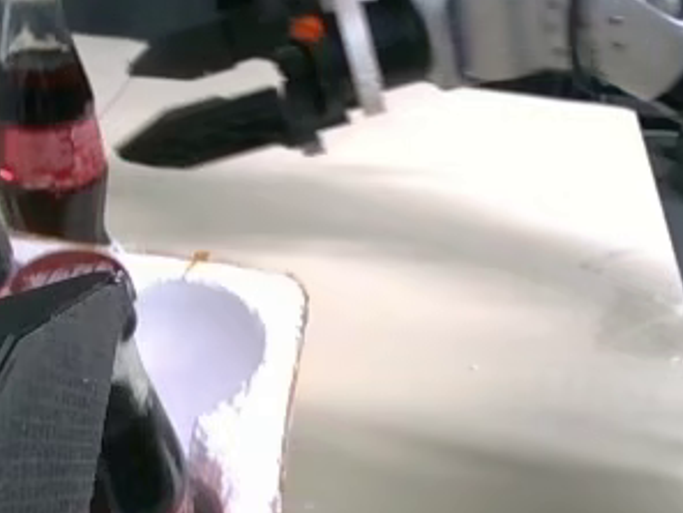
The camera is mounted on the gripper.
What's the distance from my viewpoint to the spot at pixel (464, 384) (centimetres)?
44.0 cm
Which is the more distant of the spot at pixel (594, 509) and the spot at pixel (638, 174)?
the spot at pixel (638, 174)
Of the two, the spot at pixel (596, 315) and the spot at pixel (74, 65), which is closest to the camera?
the spot at pixel (74, 65)
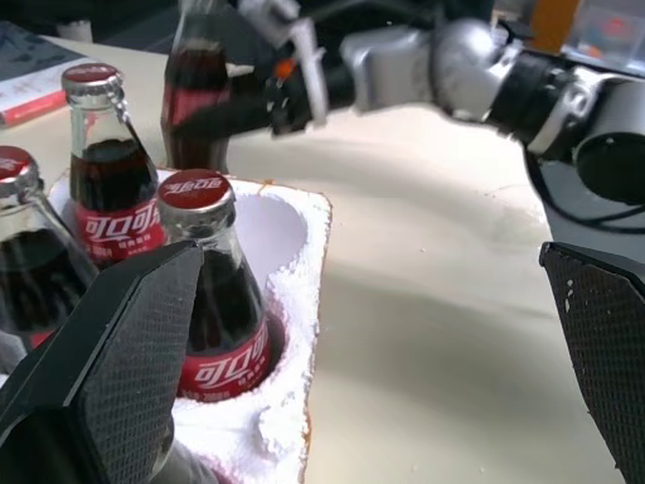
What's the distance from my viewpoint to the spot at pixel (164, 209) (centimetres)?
18.2 cm
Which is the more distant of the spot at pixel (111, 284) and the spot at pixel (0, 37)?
the spot at pixel (0, 37)
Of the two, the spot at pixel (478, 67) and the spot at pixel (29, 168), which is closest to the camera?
the spot at pixel (29, 168)
